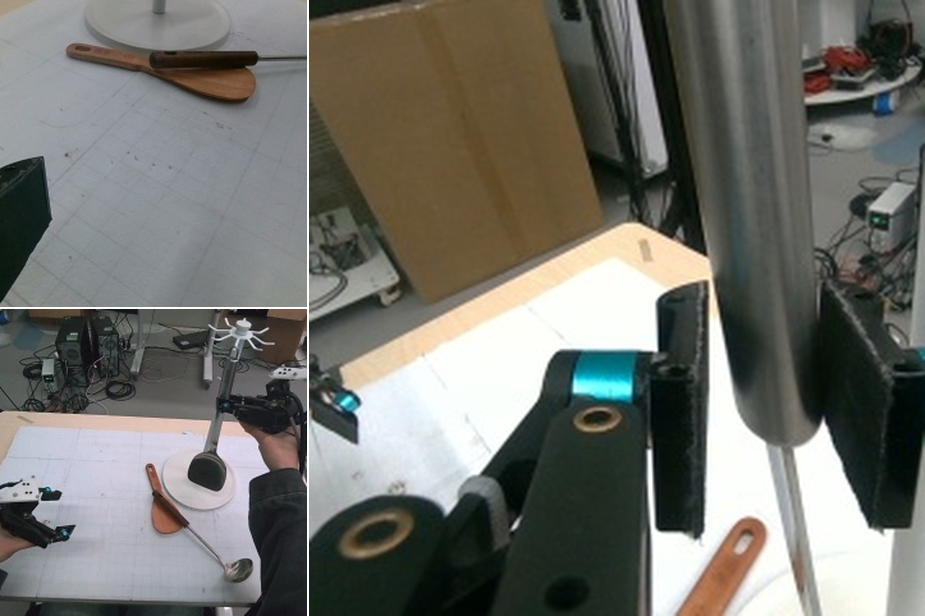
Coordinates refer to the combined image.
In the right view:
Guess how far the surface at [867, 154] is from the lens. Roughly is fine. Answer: 234 centimeters
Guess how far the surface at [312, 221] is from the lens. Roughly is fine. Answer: 238 centimeters
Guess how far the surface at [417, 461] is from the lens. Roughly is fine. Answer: 55 centimeters
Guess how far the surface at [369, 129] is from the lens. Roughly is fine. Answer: 181 centimeters
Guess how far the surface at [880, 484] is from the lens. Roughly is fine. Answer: 8 centimeters
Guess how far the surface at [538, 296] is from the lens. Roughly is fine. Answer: 73 centimeters
